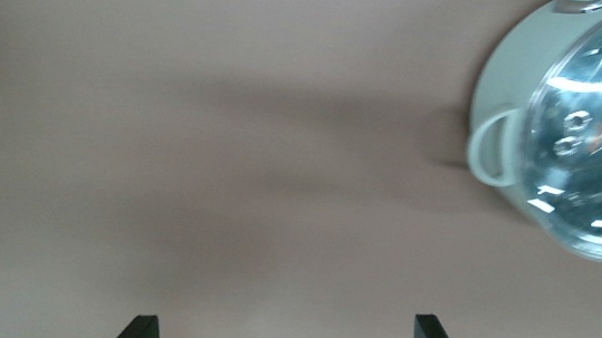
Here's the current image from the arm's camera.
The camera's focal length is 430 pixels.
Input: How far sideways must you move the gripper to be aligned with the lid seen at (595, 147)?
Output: Looks like 28.6 centimetres right.
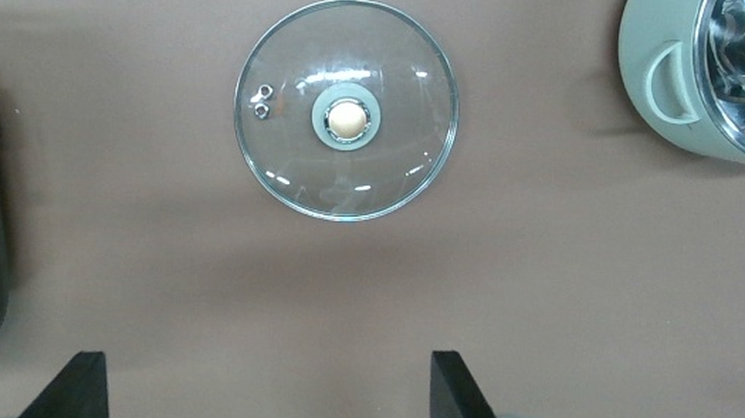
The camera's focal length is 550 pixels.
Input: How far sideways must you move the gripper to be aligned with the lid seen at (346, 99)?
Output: Looks like 5.2 centimetres right.
